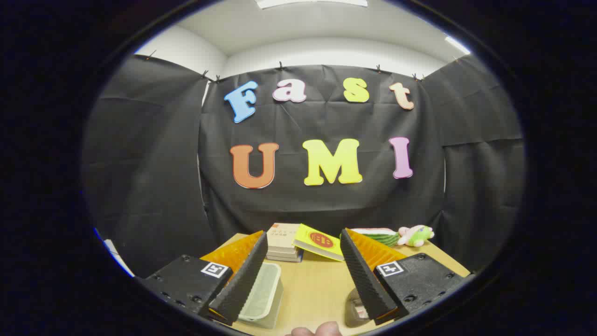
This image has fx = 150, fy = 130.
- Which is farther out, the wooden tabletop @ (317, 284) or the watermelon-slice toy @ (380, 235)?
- The watermelon-slice toy
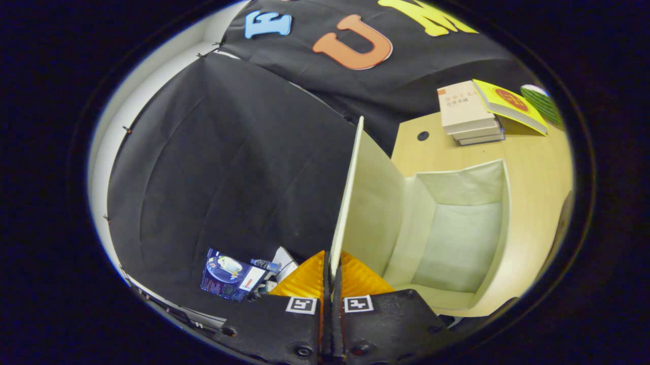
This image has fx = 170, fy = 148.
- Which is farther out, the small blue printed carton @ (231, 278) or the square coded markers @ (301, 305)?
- The small blue printed carton
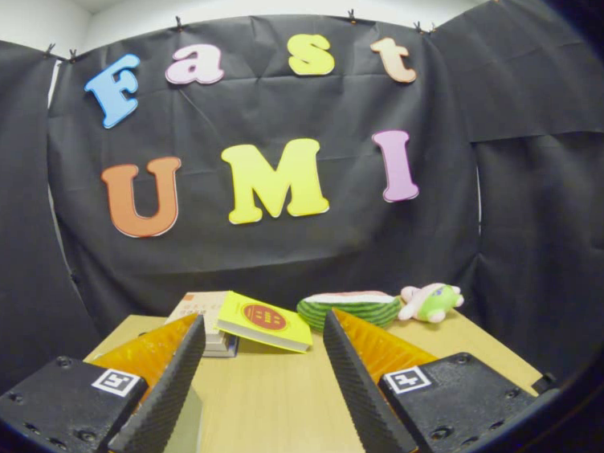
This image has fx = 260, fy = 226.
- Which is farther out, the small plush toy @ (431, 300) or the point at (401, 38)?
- The point at (401, 38)
